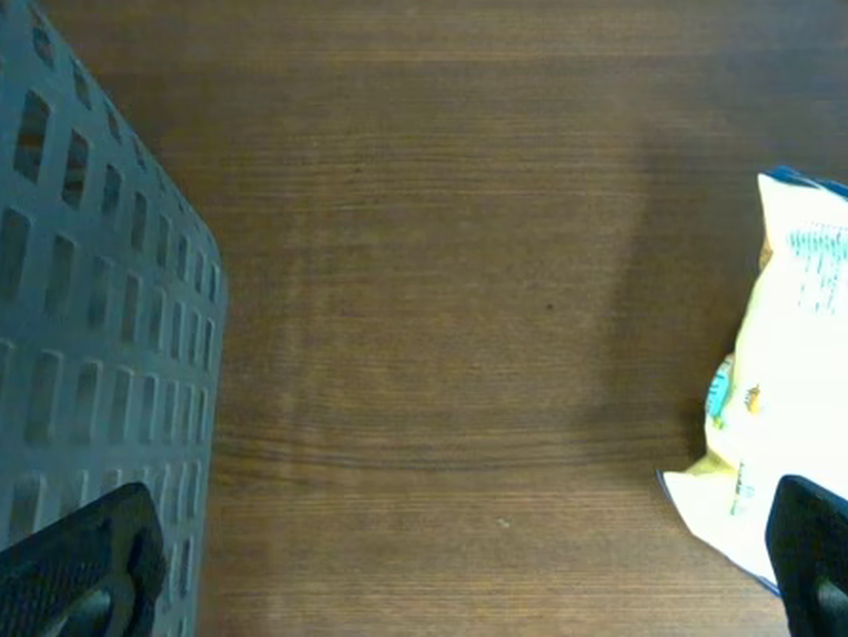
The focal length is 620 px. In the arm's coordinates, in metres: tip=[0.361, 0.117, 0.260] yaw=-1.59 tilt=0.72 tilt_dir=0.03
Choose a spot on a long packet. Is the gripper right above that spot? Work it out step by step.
Long packet: at (805, 383)
Spot straight below the gripper: (487, 476)
Gap right in the image ≈ 0.162 m
Gap up in the image ≈ 0.048 m
Image right, in the arm's axes = (cos(yaw), sin(yaw)) = (cos(-1.59), sin(-1.59)) = (-0.019, -1.000)
Image up, in the arm's axes = (-sin(yaw), cos(yaw)) = (1.000, -0.019)
Move = gap right · image right + gap up · image up = 0.162 · (-0.019, -1.000) + 0.048 · (1.000, -0.019) = (0.045, -0.163) m
Goal = tip + move = (0.361, 0.117) + (0.045, -0.163) = (0.406, -0.046) m
Length of the move = √(0.045² + (-0.163)²) = 0.169 m
Lined up (within 0.02 m)? 0.169 ≥ 0.02, so no
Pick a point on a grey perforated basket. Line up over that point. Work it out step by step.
Grey perforated basket: at (40, 278)
Spot straight below the gripper: (487, 476)
Gap right in the image ≈ -0.130 m
Gap up in the image ≈ 0.059 m
Image right, in the arm's axes = (cos(yaw), sin(yaw)) = (cos(-1.59), sin(-1.59)) = (-0.019, -1.000)
Image up, in the arm's axes = (-sin(yaw), cos(yaw)) = (1.000, -0.019)
Move = gap right · image right + gap up · image up = -0.130 · (-0.019, -1.000) + 0.059 · (1.000, -0.019) = (0.061, 0.129) m
Goal = tip + move = (0.361, 0.117) + (0.061, 0.129) = (0.422, 0.246) m
Length of the move = √(0.061² + 0.129²) = 0.143 m
Already lined up (within 0.02 m)? 0.143 ≥ 0.02, so no
